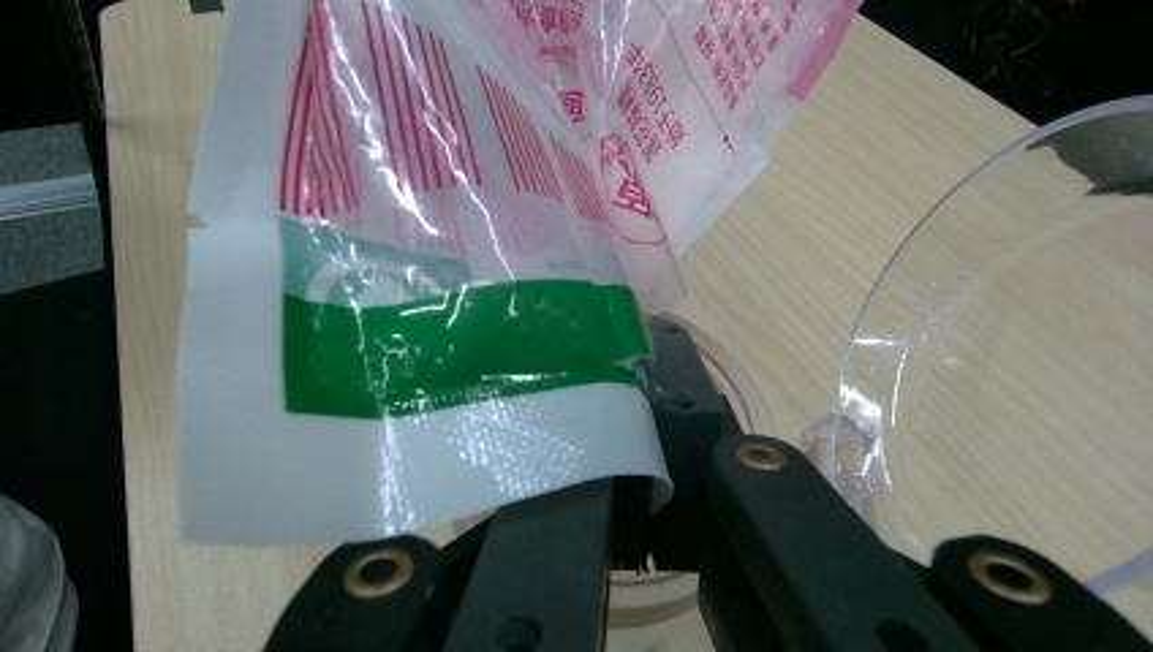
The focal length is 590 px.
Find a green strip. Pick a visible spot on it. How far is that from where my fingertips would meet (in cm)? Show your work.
Where the fingertips would meet: pixel (622, 371), depth ≈ 11.2 cm
Green strip: pixel (469, 346), depth ≈ 8.0 cm
Forward = object depth - fingertip depth = 8.0 - 11.2 = -3.2 cm
Right of the fingertips ≈ -2.3 cm
Down from the fingertips ≈ -0.6 cm
Total distance = √(forward² + right² + down²) = √((-3.2)² + (-2.3)² + (-0.6)²) = 4.0 cm
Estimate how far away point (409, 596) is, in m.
0.058
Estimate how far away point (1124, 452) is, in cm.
25.1
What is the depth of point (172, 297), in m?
0.258
